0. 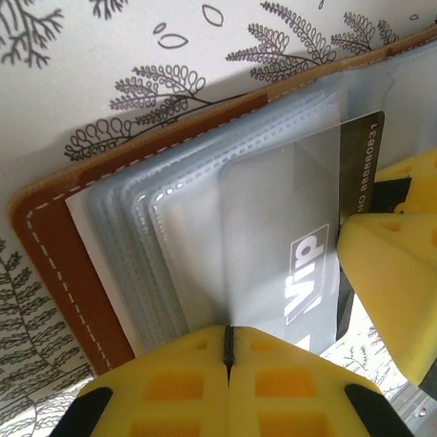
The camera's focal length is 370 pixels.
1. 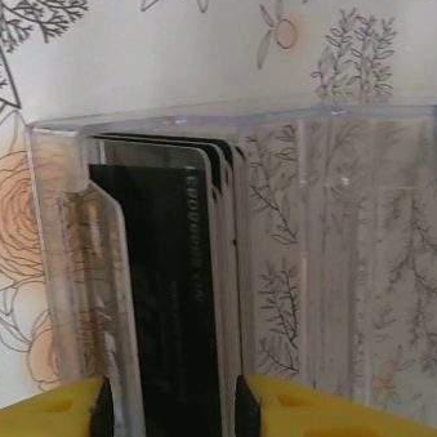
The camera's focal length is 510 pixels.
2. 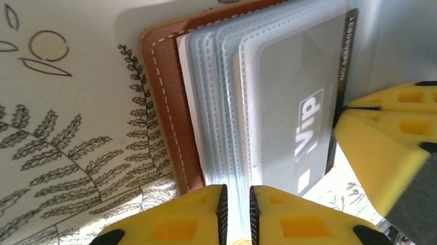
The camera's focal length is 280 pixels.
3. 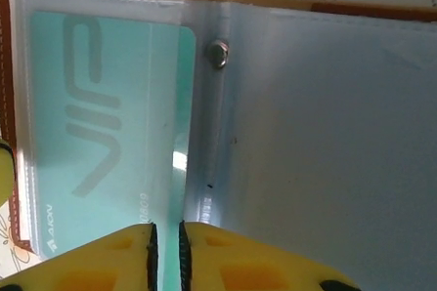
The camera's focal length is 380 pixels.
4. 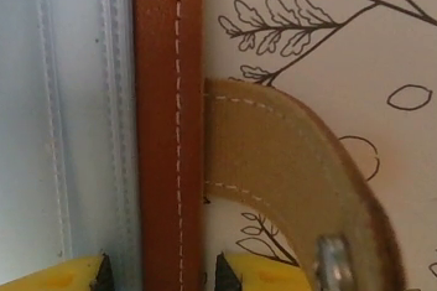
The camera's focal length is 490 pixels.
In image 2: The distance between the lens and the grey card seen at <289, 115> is 10.0 centimetres.
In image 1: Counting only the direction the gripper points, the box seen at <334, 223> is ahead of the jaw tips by 8.9 centimetres.
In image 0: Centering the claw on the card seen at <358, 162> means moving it 3.5 centimetres right and 3.9 centimetres up.
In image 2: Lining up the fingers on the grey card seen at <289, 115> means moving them 1.8 centimetres right and 2.1 centimetres up.
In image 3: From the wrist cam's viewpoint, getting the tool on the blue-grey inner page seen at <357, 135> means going up.
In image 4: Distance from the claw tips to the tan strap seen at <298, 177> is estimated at 3.5 centimetres.
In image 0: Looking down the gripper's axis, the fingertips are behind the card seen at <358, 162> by 2.6 centimetres.
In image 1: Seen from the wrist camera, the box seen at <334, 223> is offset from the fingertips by 5.8 centimetres right.
